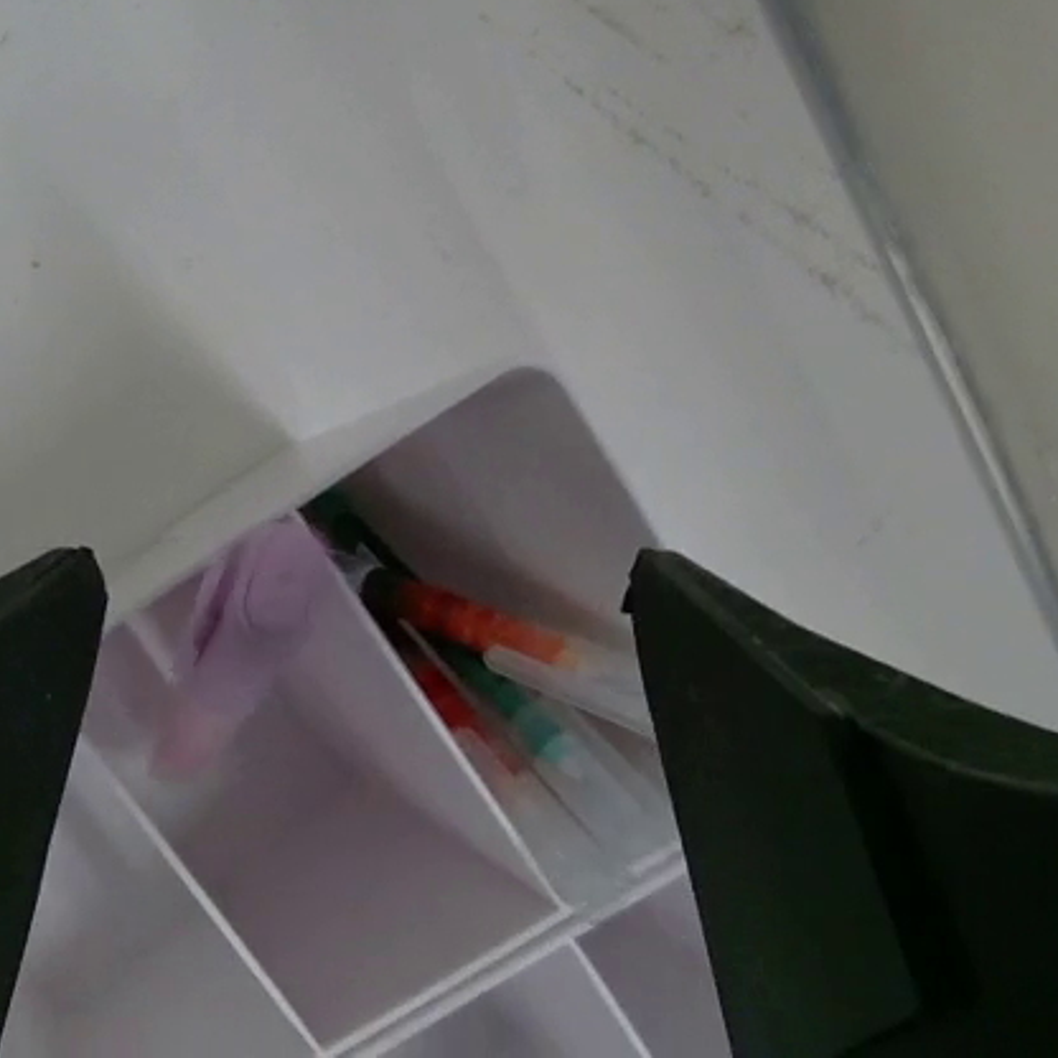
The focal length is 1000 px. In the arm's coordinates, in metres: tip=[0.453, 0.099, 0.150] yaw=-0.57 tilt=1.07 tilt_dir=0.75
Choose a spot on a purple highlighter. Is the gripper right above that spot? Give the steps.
Purple highlighter: at (258, 598)
Going straight down, the gripper lands at: (292, 573)
Error right in the picture ≈ 0.003 m
Error up in the picture ≈ -0.005 m
Picture right, in the arm's axes = (cos(yaw), sin(yaw)) = (cos(-0.57), sin(-0.57)) = (0.842, -0.540)
Picture up, in the arm's axes = (-sin(yaw), cos(yaw)) = (0.540, 0.842)
Move = error right × picture right + error up × picture up = 0.003 × (0.842, -0.540) + (-0.005) × (0.540, 0.842) = (0.000, -0.006) m
New position = tip + move = (0.453, 0.099) + (0.000, -0.006) = (0.453, 0.093) m
Distance to move = √(0.000² + (-0.006)²) = 0.006 m
Lined up (within 0.02 m)? 0.006 < 0.02, so yes
